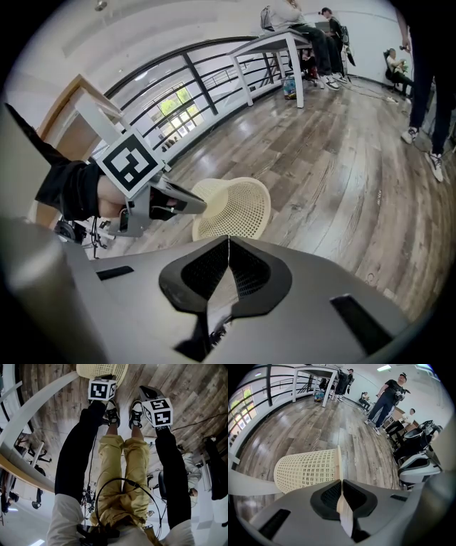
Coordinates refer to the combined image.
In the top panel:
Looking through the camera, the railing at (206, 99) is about 1.059 metres away.
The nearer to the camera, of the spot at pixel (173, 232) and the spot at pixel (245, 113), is the spot at pixel (173, 232).
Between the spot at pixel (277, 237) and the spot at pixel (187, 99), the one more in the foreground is the spot at pixel (277, 237).
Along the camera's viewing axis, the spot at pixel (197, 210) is 0.197 metres out.
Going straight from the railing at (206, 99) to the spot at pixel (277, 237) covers 1.464 metres.
